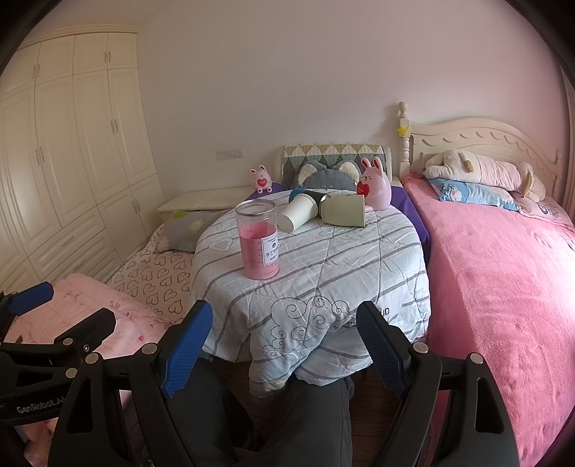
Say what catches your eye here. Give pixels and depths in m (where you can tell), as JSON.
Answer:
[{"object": "pink bed", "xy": [502, 269]}, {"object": "pink rabbit toy", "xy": [375, 182], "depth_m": 0.548}, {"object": "round table", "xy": [323, 273], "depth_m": 0.386}, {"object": "pale green cup", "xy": [344, 211], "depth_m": 0.497}, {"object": "white paper cup", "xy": [298, 211], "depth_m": 0.526}, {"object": "dark blue cup", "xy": [305, 193], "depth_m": 0.582}]

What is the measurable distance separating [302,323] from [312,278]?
81mm

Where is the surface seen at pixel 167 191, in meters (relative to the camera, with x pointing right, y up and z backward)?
(-1.231, 0.587, -2.076)

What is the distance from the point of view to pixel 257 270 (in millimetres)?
387

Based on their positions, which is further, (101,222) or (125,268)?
(101,222)

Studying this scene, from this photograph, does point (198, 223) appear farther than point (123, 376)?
Yes

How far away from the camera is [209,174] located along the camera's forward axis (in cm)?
181.2

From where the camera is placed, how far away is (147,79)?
1.388m

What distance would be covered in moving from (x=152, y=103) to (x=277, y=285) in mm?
2236

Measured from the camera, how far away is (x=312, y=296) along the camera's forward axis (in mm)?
348

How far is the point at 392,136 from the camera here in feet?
3.937

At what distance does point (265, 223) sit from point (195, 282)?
22.9 centimetres

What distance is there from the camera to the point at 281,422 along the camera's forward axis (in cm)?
34.3

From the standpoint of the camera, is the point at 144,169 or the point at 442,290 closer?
the point at 442,290

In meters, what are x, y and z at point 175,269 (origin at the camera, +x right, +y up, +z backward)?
(-0.641, -0.133, -1.203)

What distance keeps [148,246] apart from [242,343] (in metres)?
1.419

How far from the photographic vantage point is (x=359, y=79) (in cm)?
106.0

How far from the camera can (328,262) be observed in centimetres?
41.1
